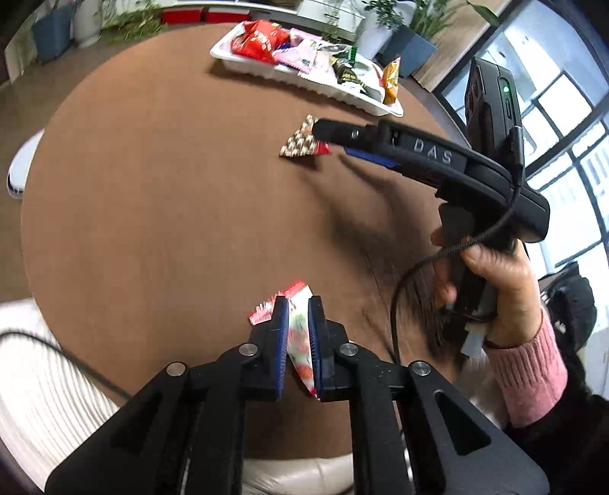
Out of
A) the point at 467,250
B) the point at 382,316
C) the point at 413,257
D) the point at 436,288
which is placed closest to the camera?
the point at 467,250

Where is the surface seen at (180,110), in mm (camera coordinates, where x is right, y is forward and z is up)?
(-132, 212, 154)

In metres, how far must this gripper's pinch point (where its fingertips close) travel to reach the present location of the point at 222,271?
0.069

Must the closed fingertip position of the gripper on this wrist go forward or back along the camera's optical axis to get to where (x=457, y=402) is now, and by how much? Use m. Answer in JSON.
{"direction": "back", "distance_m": 0.088}

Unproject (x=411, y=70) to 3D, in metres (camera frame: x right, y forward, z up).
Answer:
(1.259, 1.836, 1.930)

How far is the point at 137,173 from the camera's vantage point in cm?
17.1

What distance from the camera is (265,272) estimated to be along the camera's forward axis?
18.0cm

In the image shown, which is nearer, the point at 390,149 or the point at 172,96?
the point at 390,149

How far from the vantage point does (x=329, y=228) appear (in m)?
0.215

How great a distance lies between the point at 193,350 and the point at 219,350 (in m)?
0.018

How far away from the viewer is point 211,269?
16.7cm

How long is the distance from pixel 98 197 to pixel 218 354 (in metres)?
0.170

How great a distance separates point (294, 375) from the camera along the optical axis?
0.154 m

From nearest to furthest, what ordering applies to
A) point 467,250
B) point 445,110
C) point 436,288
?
point 467,250
point 436,288
point 445,110

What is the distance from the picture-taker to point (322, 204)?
0.731ft

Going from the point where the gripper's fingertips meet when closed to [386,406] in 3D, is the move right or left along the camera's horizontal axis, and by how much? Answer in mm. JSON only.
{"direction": "right", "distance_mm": 23}

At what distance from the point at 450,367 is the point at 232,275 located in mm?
256

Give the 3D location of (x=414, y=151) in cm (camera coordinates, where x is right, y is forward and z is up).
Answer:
(7.4, 12.8, 5.9)

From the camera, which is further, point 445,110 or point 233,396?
point 445,110

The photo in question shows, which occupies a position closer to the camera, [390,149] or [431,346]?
[390,149]

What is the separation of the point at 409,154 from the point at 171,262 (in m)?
0.180

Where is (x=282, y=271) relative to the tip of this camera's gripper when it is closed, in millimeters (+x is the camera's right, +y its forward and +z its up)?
(-11, 54, 15)

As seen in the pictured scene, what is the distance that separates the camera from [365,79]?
1.015 ft

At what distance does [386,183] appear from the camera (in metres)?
0.270

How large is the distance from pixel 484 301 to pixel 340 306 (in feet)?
0.410

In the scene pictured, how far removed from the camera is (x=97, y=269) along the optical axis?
133 millimetres

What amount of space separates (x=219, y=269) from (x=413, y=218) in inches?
8.90
